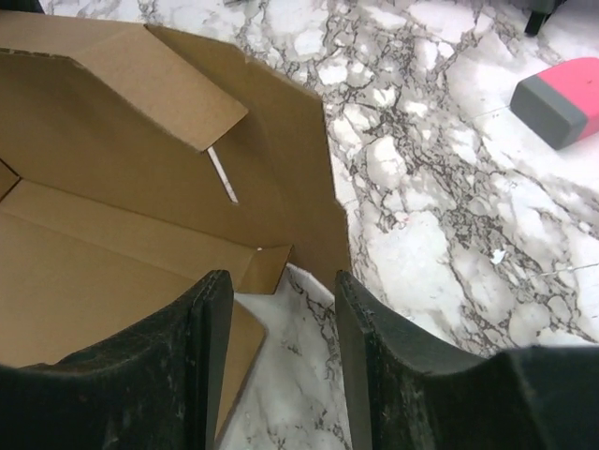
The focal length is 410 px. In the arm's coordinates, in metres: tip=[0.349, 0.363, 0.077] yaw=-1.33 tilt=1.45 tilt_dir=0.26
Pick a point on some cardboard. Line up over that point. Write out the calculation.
Cardboard: pixel (91, 124)
Spot straight below the gripper: (303, 333)
Offset right in the image: about -0.084 m
Offset up in the image: about 0.072 m
Image right, in the arm's axes = (cos(yaw), sin(yaw)) = (cos(-1.33), sin(-1.33)) = (0.238, -0.971)
Image up, in the arm's axes = (-sin(yaw), cos(yaw)) = (0.971, 0.238)
Move = offset right * image right + offset up * image up = -0.084 * (0.238, -0.971) + 0.072 * (0.971, 0.238) = (0.050, 0.099) m
Target = tip + move = (0.349, 0.363) + (0.050, 0.099) = (0.399, 0.462) m
Distance to move = sqrt(0.050^2 + 0.099^2) = 0.111 m
Lined up before moving (within 0.02 m)? 0.111 >= 0.02, so no
